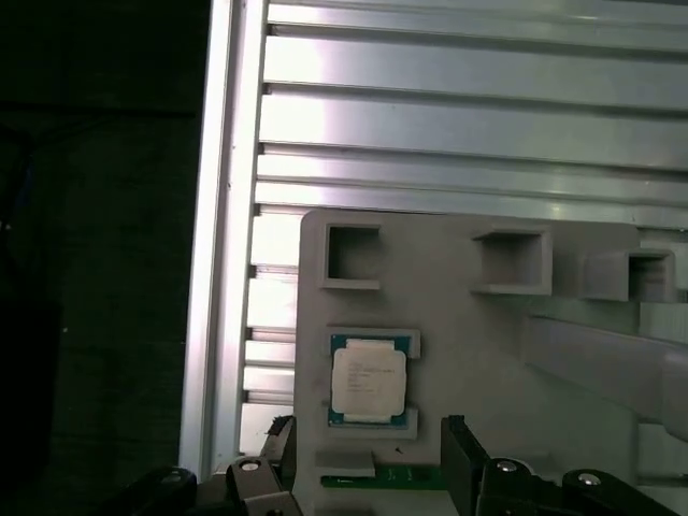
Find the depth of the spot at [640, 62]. Close to 27.9 centimetres.
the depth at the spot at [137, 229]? It's roughly 110.5 centimetres from the lens.
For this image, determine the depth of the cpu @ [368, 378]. Close to 25.0 centimetres.
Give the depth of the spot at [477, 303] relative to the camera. It's roughly 26.7 centimetres from the lens.
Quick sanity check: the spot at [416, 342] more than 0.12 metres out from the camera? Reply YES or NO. YES.
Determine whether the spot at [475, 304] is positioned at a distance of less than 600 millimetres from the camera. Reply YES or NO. YES.
